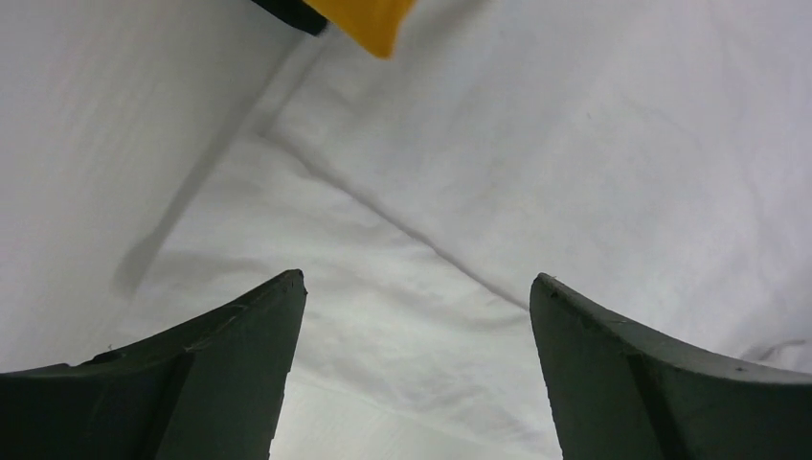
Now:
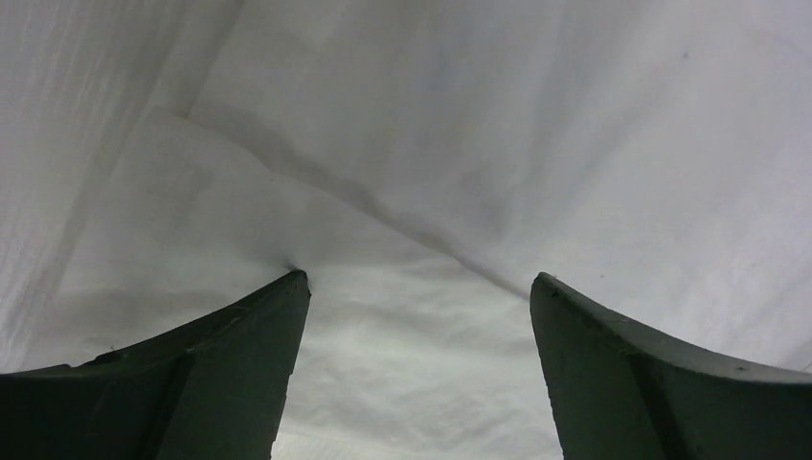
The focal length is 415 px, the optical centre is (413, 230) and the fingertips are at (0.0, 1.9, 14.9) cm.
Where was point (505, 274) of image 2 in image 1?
[469, 263]
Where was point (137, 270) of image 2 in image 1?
[217, 240]
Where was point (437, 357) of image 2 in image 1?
[417, 330]
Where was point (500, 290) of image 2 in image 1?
[465, 276]
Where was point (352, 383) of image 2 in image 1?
[351, 346]
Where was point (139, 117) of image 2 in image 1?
[234, 134]
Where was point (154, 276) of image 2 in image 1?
[228, 246]
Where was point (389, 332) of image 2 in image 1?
[381, 305]
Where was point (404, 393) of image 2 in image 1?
[390, 359]
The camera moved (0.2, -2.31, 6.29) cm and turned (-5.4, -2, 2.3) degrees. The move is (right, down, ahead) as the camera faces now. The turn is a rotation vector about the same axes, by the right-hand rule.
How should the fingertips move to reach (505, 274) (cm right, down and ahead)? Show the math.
Same point in image 1: (469, 263)
Lens distortion: small
Without the rotation = (469, 263) rotated by (5.4, 2, -2.3) degrees = (484, 221)
Disparity in y = 221 - 274 = -53 px
Pixels from centre = 221 - 230 = -9 px
Depth = (focal length × move down - pixels from centre × move ahead) / disparity = (415 × (-2.31) - (-9) × 6.29) / (-53) = (-958.65 - (-56.61)) / (-53) = -902.04 / (-53) = 17.0 cm
Right of the camera = (x - centre x) × depth / focal length = (505 - 413) × 17.0 / 415 = 3.8 cm
Down from the camera = (y - centre y) × depth / focal length = (274 - 230) × 17.0 / 415 = 1.8 cm
From the fingertips = (right, down, depth) - fingertips = (3.8, 1.8, 17.0) - (0.0, 1.9, 14.9) = (3.8, -0.1, 2.1) cm
Would the fingertips close on that exact spot? maybe
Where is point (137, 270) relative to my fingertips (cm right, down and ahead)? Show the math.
Same point in image 1: (217, 240)
Lens distortion: small
Without the rotation = (217, 240) rotated by (5.4, 2, -2.3) degrees = (234, 208)
Disparity in x = 234 - 137 = 97 px
Pixels from centre = 234 - 413 = -179 px
Depth = (focal length × move right - pixels from centre × move ahead) / disparity = (415 × 0.2 - (-179) × 6.29) / 97 = (83 - (-1125.91)) / 97 = 1208.91 / 97 = 12.5 cm
Right of the camera = (x - centre x) × depth / focal length = (137 - 413) × 12.5 / 415 = -8.3 cm
Down from the camera = (y - centre y) × depth / focal length = (270 - 230) × 12.5 / 415 = 1.2 cm
From the fingertips = (right, down, depth) - fingertips = (-8.3, 1.2, 12.5) - (0.0, 1.9, 14.9) = (-8.3, -0.7, -2.4) cm
Would the fingertips close on that exact spot? no
